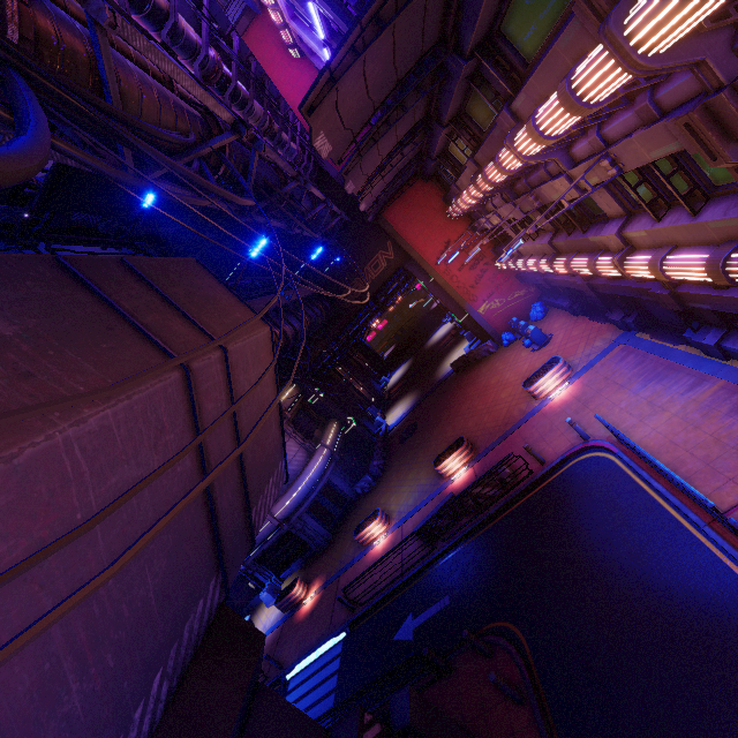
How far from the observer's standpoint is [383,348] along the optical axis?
7656 cm

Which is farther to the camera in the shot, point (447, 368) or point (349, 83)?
point (447, 368)

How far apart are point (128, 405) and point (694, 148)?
9.58 m

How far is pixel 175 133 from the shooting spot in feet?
22.0

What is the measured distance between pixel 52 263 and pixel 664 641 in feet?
45.1

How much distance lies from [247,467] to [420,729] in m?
6.74

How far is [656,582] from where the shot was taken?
8.81 m

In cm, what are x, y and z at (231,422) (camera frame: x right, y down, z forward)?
(-295, 115, 790)

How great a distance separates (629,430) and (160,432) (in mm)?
13746

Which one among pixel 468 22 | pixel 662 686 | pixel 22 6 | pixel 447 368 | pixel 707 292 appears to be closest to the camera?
pixel 22 6

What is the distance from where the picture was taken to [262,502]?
961cm

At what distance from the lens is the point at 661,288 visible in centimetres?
1135

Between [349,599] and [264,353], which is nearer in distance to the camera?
[264,353]

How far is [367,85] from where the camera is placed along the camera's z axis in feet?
27.7

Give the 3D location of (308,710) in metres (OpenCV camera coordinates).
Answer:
(-2.48, 14.00, 15.11)

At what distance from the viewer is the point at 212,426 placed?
2.18 m

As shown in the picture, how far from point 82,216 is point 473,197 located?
15636 mm

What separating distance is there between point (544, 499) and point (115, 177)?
14739 mm

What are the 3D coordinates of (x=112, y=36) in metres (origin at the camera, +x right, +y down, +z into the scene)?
(-4.62, -5.99, 6.64)

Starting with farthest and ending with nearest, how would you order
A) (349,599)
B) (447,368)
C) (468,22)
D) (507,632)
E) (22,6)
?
(447,368) → (349,599) → (507,632) → (468,22) → (22,6)

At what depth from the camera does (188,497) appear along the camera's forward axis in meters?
1.50

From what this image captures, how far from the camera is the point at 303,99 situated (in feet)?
22.1

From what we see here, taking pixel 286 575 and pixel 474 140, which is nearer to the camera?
pixel 474 140
